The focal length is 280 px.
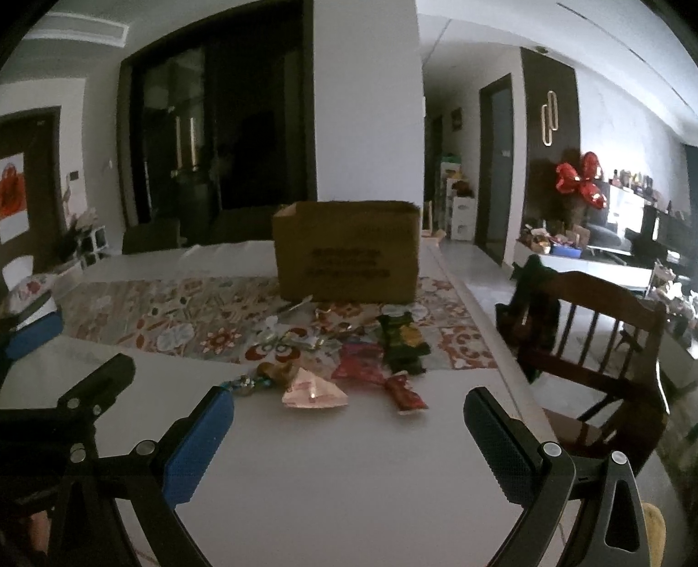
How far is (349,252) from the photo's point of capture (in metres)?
0.434

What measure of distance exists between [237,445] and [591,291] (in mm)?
623

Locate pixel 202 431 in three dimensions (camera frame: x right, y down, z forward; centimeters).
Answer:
(-4.8, 4.7, 7.3)

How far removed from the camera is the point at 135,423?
0.222 metres

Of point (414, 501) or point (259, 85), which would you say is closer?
point (414, 501)

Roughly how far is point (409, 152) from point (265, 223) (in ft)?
3.119

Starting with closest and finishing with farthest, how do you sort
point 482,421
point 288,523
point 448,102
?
1. point 482,421
2. point 288,523
3. point 448,102

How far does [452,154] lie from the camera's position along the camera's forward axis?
389.3 centimetres

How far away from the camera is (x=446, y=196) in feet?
12.077

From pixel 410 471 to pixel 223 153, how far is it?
1.941 m

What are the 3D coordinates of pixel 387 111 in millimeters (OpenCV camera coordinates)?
(207, -950, 1330)

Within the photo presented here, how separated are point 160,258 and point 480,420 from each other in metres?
1.030

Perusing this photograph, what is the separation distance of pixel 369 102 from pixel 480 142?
2.404 metres

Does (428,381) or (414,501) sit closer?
(414,501)

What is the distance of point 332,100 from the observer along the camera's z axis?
4.325 feet

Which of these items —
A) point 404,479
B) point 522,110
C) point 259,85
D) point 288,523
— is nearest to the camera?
point 288,523

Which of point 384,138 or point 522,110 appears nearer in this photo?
point 384,138

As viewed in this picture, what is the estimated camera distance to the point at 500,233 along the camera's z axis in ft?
9.245

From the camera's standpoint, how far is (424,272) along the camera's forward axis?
59.5 centimetres

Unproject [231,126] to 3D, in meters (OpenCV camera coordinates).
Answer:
(-0.757, -1.037, 1.520)

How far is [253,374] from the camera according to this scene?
0.314 m

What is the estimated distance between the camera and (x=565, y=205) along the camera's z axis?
6.556 ft

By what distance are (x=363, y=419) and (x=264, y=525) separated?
14.1 cm
